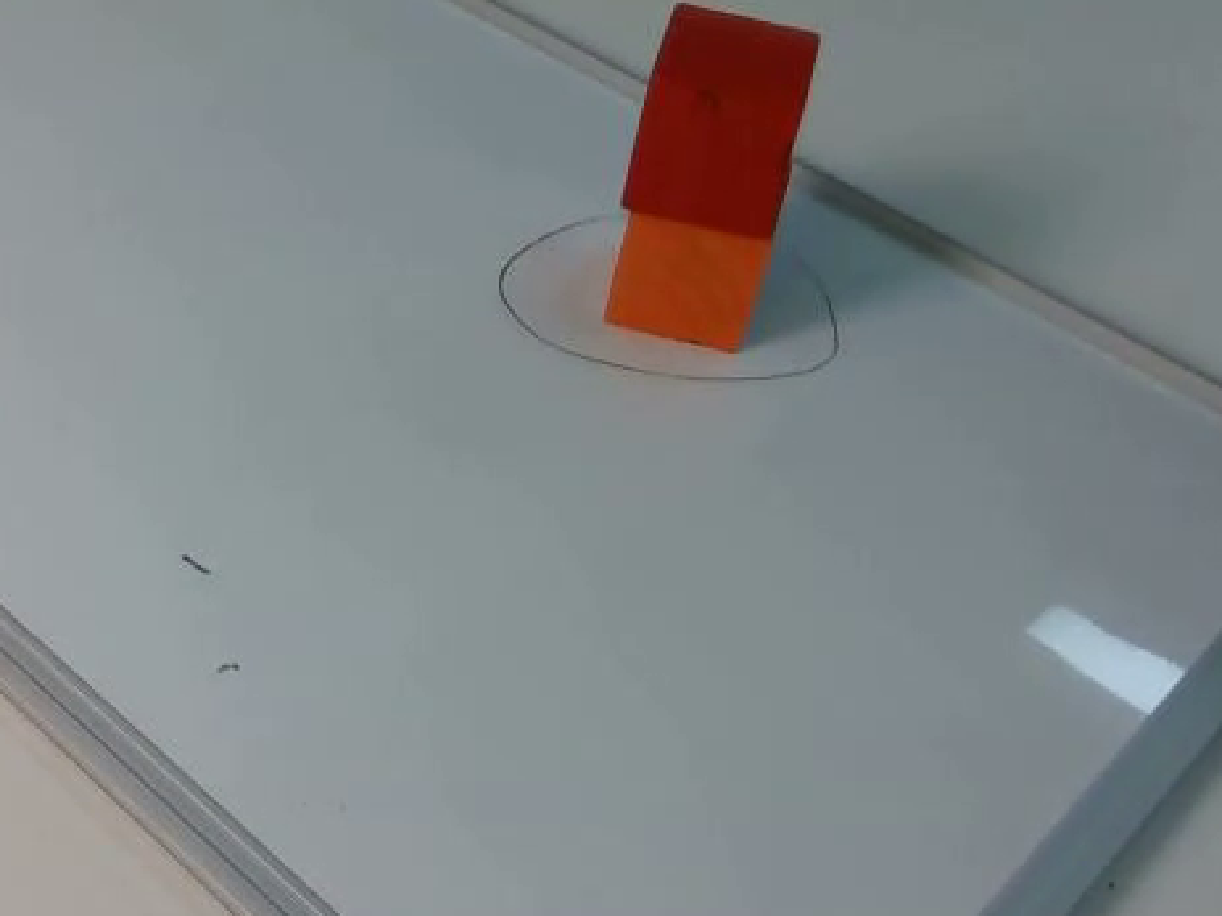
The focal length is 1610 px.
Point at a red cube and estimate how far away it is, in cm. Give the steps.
Position in the image: (721, 112)
Endpoints: (697, 224), (743, 20)
Size in the image = √((743 - 697)² + (224 - 20)²) = 209 px
Physical size ≈ 6.7 cm
Distance from the camera = focal length · physical size / size in the image = 1610 · 6.7 / 209 = 51.6 cm
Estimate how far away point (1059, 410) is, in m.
0.575
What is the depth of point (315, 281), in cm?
60.4
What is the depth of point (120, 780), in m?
0.458
